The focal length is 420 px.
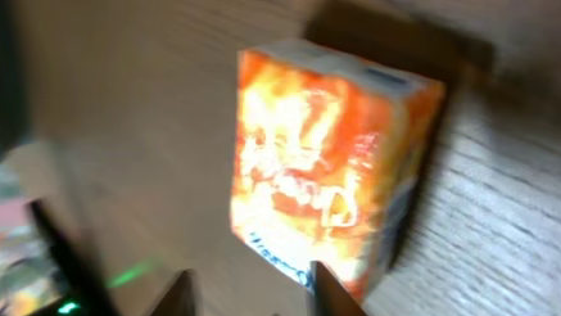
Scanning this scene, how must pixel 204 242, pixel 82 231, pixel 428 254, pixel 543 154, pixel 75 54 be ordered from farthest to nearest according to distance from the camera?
pixel 82 231 > pixel 75 54 > pixel 204 242 > pixel 428 254 > pixel 543 154

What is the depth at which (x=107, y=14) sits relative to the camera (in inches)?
9.07

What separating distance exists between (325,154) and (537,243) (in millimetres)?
56

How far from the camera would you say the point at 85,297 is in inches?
18.57

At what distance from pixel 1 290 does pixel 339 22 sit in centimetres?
119.7

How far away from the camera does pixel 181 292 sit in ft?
0.259

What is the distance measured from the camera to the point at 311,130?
0.346 ft

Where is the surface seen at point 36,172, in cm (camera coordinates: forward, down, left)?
(51.9, 2.0, 32.1)

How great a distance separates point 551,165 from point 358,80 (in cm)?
4.7

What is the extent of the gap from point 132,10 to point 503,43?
17.5 centimetres

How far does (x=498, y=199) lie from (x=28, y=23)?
382 millimetres

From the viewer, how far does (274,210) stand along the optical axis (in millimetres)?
122

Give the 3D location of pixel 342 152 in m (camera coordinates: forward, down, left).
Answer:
(0.101, -0.001, -0.014)

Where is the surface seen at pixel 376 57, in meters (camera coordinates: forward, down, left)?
(0.121, -0.029, -0.027)

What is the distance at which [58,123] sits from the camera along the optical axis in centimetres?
37.5

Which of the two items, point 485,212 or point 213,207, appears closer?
point 485,212

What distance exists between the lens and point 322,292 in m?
0.080

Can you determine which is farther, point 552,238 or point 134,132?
point 134,132

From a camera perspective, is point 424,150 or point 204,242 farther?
point 204,242

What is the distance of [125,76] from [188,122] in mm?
66

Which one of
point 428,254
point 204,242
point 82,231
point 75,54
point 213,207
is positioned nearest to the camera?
point 428,254

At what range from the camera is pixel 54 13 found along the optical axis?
29.1 centimetres

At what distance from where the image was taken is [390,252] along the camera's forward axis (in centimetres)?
13.5
